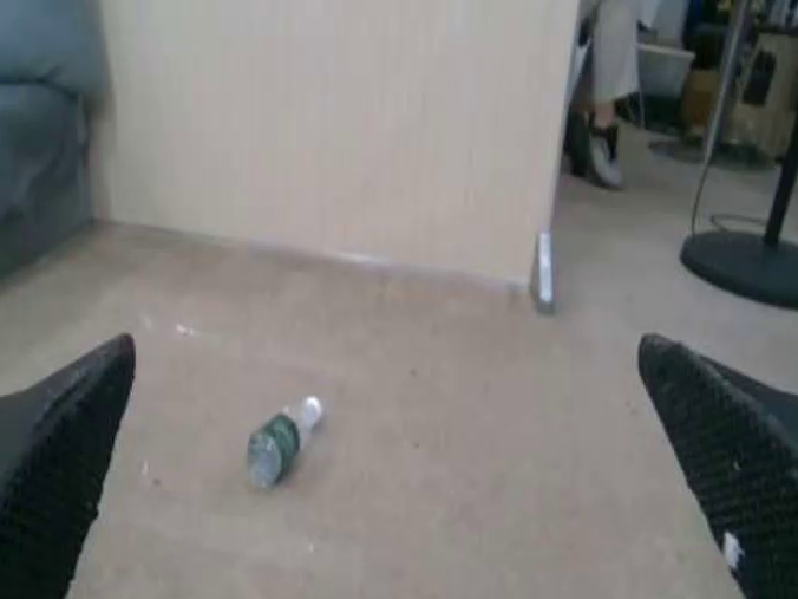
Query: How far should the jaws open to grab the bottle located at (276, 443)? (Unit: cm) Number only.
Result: 6.4
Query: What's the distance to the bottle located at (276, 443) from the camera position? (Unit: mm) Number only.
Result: 817
